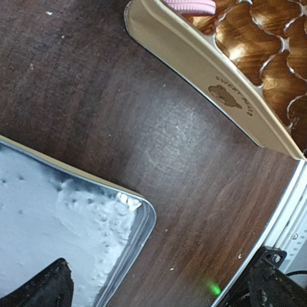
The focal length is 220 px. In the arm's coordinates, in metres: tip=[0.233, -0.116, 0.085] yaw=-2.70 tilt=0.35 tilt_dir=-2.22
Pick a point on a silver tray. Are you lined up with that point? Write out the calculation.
Silver tray: pixel (24, 220)
Going straight down, the gripper lands at: (130, 205)
Gap right in the image ~ -0.086 m
Gap up in the image ~ -0.006 m
Image right, in the arm's axes = (cos(yaw), sin(yaw)) = (cos(-2.70), sin(-2.70)) = (-0.904, -0.427)
Image up, in the arm's axes = (-sin(yaw), cos(yaw)) = (0.427, -0.904)
Move = gap right * image right + gap up * image up = -0.086 * (-0.904, -0.427) + (-0.006) * (0.427, -0.904) = (0.075, 0.042) m
New position = tip + move = (0.233, -0.116) + (0.075, 0.042) = (0.308, -0.074) m
Distance to move = sqrt(0.075**2 + 0.042**2) = 0.086 m
Lined up (within 0.02 m)? 0.086 >= 0.02, so no
